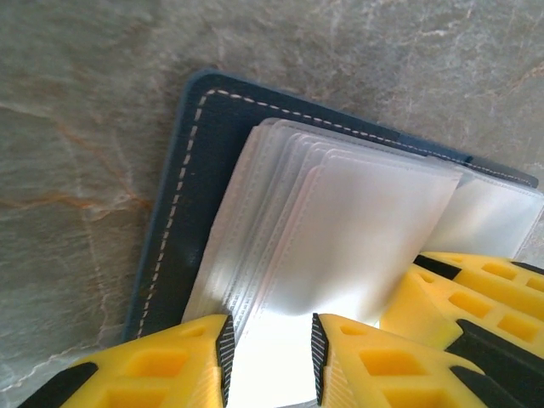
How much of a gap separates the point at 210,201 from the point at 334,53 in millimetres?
44

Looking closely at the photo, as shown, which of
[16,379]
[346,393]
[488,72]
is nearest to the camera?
[346,393]

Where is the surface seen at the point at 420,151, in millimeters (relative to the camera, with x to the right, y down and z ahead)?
(48, -17, 105)

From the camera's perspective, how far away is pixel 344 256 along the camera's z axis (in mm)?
93

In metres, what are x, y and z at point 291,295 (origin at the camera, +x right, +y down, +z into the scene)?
(0.007, 0.025, 0.092)

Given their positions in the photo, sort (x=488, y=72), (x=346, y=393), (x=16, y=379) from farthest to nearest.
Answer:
(x=488, y=72)
(x=16, y=379)
(x=346, y=393)

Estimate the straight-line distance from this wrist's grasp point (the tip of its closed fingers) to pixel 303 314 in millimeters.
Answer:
11

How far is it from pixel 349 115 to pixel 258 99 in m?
0.03

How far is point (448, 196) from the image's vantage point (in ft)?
0.33

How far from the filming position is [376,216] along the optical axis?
89mm

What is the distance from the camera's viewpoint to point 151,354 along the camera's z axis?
0.07 meters

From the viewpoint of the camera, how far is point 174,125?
0.07m

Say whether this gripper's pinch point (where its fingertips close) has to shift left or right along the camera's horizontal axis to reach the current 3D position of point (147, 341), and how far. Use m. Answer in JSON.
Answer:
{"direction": "left", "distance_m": 0.027}

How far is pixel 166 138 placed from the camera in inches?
2.69

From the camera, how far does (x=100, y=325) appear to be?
8.4cm

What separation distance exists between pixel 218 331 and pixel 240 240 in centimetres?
2.2

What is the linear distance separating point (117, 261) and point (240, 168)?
3.6cm

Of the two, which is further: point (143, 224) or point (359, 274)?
point (359, 274)

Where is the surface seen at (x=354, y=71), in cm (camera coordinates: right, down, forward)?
(2.1, -3.2, 8.1)

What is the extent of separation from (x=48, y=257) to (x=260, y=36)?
2.48 inches

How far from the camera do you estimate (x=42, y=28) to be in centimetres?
5.1

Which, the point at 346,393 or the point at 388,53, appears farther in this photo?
the point at 388,53

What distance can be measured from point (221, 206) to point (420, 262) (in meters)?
0.09

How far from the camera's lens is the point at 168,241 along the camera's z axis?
0.08m

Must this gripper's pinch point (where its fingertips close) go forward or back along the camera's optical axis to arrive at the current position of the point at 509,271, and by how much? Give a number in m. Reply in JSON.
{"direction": "forward", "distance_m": 0.026}

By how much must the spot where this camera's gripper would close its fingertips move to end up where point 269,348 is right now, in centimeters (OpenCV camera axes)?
(-0.1, 0.9, 0.7)
